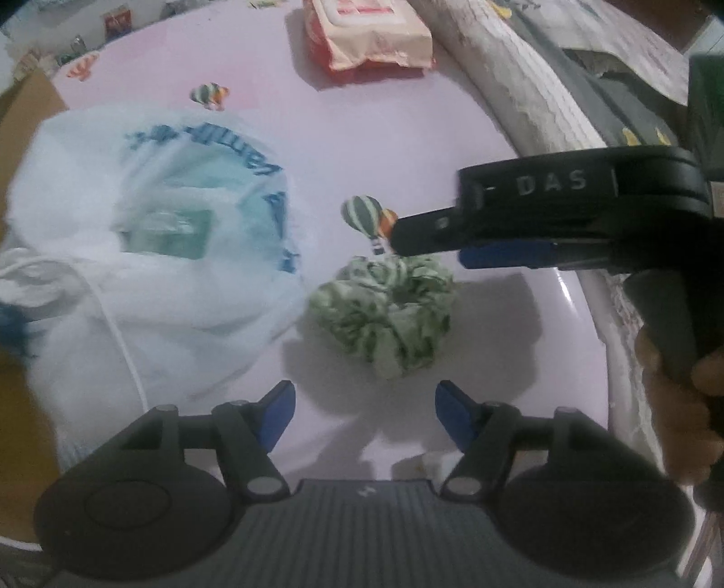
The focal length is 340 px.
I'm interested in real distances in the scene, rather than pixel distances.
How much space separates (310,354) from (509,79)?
0.926 ft

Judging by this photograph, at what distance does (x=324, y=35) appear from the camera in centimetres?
22.9

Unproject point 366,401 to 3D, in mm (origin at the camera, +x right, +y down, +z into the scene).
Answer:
(1, 54, 202)

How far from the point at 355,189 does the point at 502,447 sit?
0.20 meters

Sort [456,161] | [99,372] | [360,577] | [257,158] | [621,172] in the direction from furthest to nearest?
[456,161] → [257,158] → [99,372] → [621,172] → [360,577]

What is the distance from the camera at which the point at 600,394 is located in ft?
0.73

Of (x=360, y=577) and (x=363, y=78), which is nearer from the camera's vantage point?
(x=360, y=577)

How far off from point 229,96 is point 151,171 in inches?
6.95

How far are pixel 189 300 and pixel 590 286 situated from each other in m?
0.28

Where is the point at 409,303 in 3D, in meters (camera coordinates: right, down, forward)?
(0.026, -0.006, 0.200)

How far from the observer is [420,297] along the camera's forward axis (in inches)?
7.95

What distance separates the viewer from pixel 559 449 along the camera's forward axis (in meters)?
0.07

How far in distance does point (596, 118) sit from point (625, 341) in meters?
0.22

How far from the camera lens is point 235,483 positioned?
0.06 metres

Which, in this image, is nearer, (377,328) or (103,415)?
(103,415)

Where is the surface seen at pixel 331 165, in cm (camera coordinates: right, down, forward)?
(-2.6, -11.1, 23.8)

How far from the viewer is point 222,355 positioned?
0.16 metres

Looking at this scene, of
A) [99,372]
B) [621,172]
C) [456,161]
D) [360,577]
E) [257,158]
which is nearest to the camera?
[360,577]

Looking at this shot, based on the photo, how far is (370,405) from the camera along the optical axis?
20.2 cm

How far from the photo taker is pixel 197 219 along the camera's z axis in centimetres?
13.9

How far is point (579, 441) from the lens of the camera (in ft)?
0.24

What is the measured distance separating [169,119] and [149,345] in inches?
4.99

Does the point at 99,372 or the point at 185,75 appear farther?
the point at 185,75
